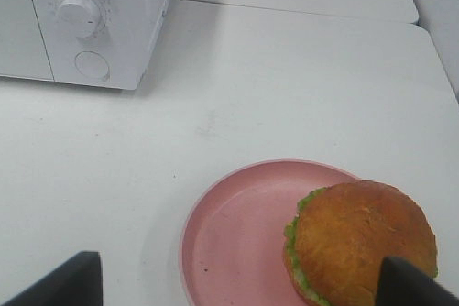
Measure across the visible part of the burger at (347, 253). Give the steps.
Actual span ≈ 10.8 cm
Edge pixels: (297, 291), (415, 203)
Span in the image = √((415 - 297)² + (291 - 203)²) = 147 px
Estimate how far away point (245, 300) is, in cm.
37.0
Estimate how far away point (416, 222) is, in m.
0.321
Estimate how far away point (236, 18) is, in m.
0.656
